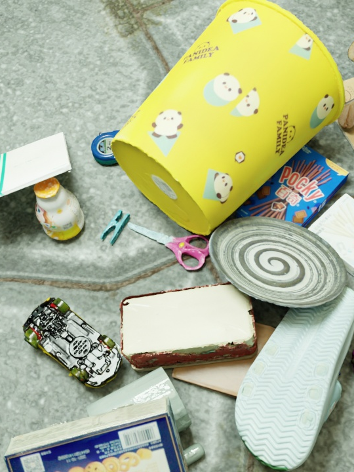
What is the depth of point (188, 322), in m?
0.718
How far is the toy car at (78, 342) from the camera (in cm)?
79.3
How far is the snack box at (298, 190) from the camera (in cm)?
87.2
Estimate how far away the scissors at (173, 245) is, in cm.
86.8
